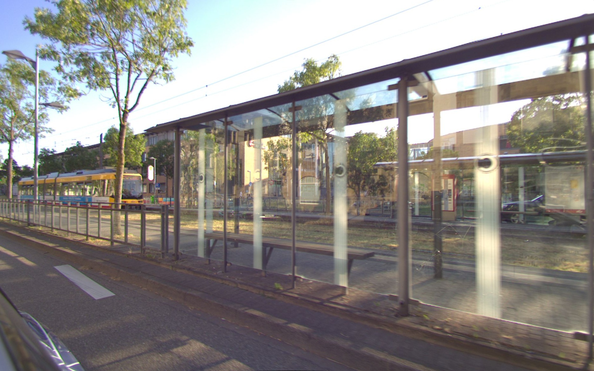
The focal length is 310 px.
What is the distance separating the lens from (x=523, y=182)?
1225 cm

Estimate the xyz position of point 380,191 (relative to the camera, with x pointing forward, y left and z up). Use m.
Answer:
(41.21, -11.73, -0.94)

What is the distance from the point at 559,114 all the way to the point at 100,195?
3007 cm

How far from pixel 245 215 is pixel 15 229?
31.9ft

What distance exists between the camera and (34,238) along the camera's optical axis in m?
8.86

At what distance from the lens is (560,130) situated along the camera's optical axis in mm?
17010

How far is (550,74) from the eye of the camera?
3.61 m

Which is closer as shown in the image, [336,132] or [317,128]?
[336,132]

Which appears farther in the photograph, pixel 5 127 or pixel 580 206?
pixel 5 127

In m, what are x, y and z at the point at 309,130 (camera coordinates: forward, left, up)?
(5.90, -0.34, 1.01)

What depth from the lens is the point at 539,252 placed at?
25.0 feet

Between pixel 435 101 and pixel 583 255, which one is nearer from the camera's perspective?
pixel 435 101

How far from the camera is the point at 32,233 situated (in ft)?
32.6

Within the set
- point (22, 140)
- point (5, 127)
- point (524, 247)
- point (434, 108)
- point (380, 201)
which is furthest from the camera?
point (22, 140)

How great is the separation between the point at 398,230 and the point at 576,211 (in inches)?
250

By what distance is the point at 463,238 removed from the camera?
9919 millimetres

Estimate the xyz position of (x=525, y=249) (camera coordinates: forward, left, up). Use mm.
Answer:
(8038, -6080, -1640)

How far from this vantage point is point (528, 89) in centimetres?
367

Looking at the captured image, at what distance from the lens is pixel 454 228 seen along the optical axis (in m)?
11.0

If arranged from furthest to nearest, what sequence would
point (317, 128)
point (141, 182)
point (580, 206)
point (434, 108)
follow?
1. point (141, 182)
2. point (580, 206)
3. point (317, 128)
4. point (434, 108)

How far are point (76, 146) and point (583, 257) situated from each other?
47.8m

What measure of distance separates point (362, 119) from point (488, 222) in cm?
282

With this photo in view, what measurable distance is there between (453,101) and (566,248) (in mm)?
6924
